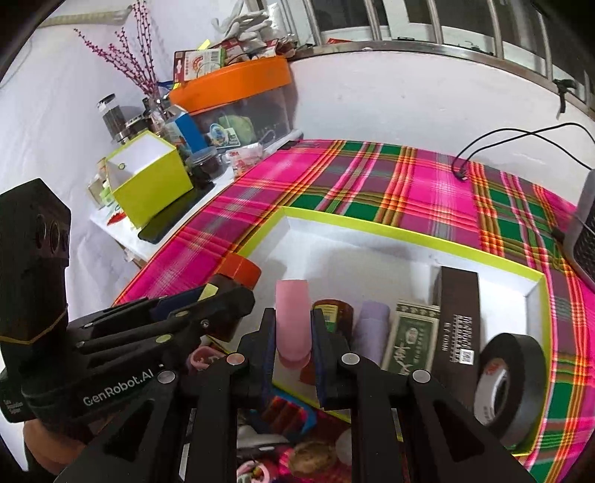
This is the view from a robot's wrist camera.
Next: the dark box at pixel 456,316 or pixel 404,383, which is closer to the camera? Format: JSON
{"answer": "pixel 404,383"}

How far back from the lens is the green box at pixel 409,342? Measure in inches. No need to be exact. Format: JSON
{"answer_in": 5}

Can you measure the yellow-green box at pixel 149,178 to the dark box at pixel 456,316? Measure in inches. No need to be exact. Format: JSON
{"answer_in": 18}

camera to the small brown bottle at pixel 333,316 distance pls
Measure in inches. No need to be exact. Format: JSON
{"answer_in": 6}

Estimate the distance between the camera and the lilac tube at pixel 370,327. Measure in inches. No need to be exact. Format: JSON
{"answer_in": 5}

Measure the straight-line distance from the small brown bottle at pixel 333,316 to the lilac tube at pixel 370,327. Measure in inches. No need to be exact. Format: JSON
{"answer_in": 1}

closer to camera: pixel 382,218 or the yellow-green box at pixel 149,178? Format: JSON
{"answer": "pixel 382,218"}

